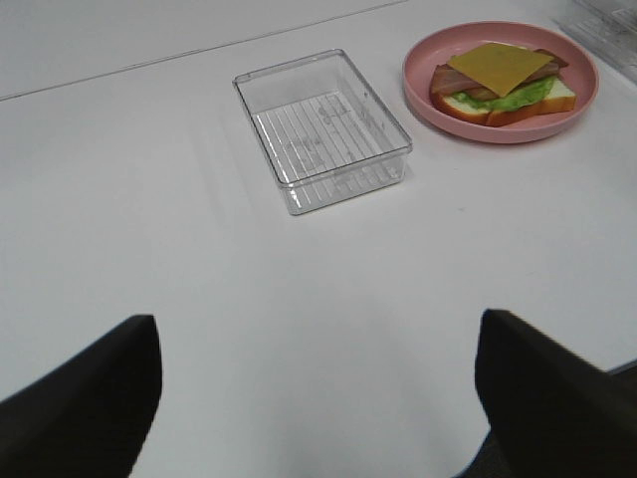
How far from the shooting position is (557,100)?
52.4cm

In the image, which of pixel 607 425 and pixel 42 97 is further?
pixel 42 97

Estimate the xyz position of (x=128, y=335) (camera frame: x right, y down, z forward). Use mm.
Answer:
(-39, 25, 103)

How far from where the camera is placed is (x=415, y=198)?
1.575 ft

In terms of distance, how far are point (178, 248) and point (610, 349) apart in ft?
1.199

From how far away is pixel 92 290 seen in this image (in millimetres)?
437

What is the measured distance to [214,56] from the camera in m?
0.674

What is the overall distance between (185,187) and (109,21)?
0.408m

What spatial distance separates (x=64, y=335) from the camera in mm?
409

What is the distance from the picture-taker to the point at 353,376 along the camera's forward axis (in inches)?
14.45

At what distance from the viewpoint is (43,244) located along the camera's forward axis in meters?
0.476

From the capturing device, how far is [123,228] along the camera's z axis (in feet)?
1.580

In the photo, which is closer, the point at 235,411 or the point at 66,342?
the point at 235,411

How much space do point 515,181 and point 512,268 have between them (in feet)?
0.346

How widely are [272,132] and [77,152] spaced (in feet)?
0.729

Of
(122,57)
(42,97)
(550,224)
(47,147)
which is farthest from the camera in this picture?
(122,57)

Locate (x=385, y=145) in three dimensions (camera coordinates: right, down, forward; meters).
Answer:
(0.073, -0.076, 0.520)

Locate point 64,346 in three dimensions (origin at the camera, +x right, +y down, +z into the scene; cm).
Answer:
(-20.5, 10.4, 40.2)

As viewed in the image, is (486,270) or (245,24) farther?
(245,24)

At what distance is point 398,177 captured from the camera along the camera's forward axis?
1.609ft

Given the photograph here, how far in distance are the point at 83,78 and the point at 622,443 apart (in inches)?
28.52

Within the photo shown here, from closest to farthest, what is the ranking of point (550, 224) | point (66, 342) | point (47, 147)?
1. point (66, 342)
2. point (550, 224)
3. point (47, 147)

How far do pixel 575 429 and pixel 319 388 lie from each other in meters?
0.299
